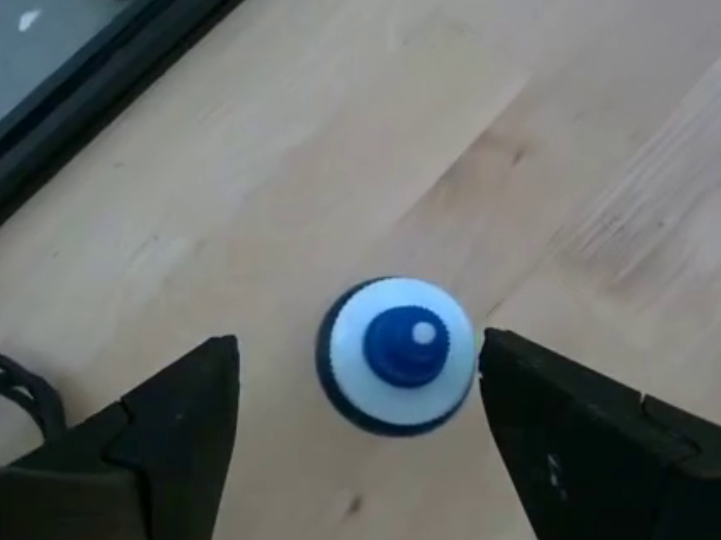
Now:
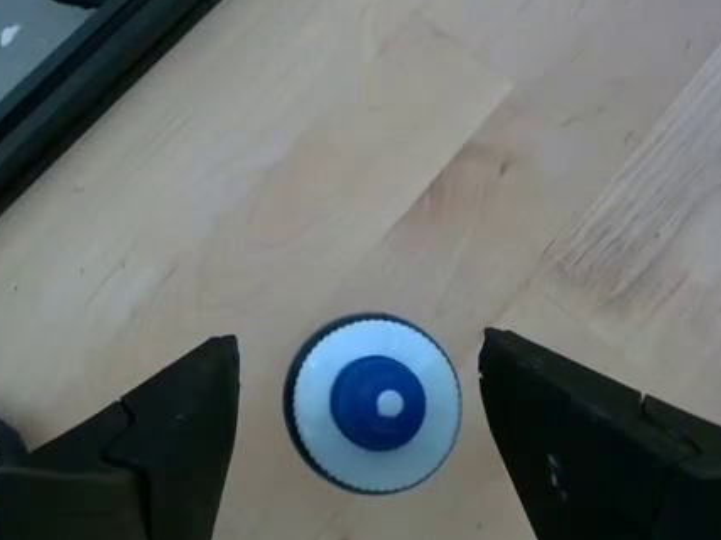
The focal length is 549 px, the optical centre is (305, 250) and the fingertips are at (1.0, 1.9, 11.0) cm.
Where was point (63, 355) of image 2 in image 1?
[98, 320]
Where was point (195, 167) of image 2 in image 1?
[223, 148]
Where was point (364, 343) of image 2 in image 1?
[394, 296]
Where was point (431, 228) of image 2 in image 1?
[448, 210]
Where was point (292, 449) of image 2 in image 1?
[322, 396]
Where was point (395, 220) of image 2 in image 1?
[413, 202]
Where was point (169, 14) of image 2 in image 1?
[199, 5]
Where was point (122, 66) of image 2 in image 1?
[151, 53]
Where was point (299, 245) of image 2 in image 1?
[323, 220]
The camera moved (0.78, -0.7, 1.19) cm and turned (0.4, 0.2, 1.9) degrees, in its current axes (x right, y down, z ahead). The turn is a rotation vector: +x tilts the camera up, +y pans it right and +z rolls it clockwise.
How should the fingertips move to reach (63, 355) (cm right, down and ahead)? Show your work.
Match in image 1: (98, 320)
Lens distortion: small
Corrected for the turn = (98, 320) rotated by (-0.4, -0.2, -1.9) degrees = (98, 331)
Parallax in x = 98 - 63 = 35 px
Pixels from centre = 98 - 305 = -207 px
Depth = (focal length · move right - pixels from centre · move ahead) / parallax = (549 · 0.78 - (-207) · 1.19) / 35 = (428.22 - (-246.33)) / 35 = 674.55 / 35 = 19.3 cm
Right of the camera = (x - centre x) · depth / focal length = (63 - 305) · 19.3 / 549 = -8.5 cm
Down from the camera = (y - centre y) · depth / focal length = (355 - 250) · 19.3 / 549 = 3.7 cm
From the fingertips = (right, down, depth) - fingertips = (-8.5, 3.7, 19.3) - (1.0, 1.9, 11.0) = (-9.5, 1.8, 8.3) cm
Between the fingers? no
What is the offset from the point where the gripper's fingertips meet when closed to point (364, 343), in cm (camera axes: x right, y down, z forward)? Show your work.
Match in image 1: (394, 296)
Lens distortion: small
Corrected for the turn = (394, 296) rotated by (-0.4, -0.2, -1.9) degrees = (394, 297)
Parallax in y = 297 - 343 = -46 px
Pixels from centre = 297 - 250 = 47 px
Depth = (focal length · move down - pixels from centre · move ahead) / parallax = (549 · (-0.7) - 47 · 1.19) / (-46) = (-384.3 - 55.93) / (-46) = -440.23 / (-46) = 9.6 cm
Right of the camera = (x - centre x) · depth / focal length = (364 - 305) · 9.6 / 549 = 1.0 cm
Down from the camera = (y - centre y) · depth / focal length = (343 - 250) · 9.6 / 549 = 1.6 cm
From the fingertips = (right, down, depth) - fingertips = (1.0, 1.6, 9.6) - (1.0, 1.9, 11.0) = (0.0, -0.3, -1.4) cm
Between the fingers? yes
